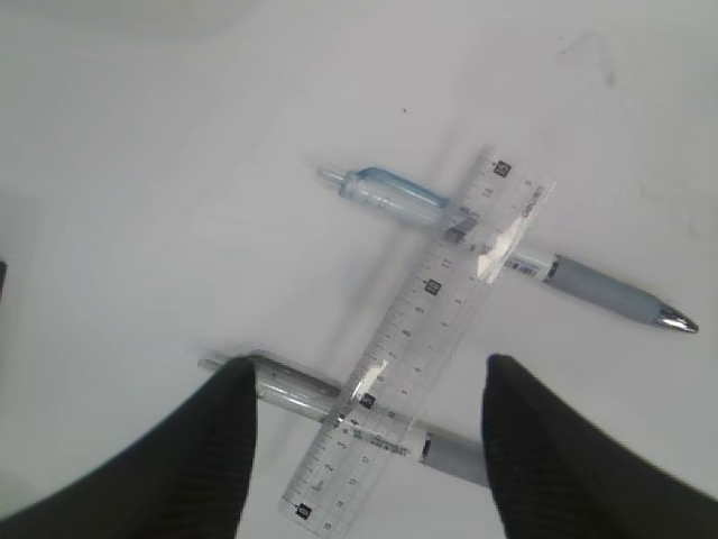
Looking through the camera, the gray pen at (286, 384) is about 8.6 inches away.
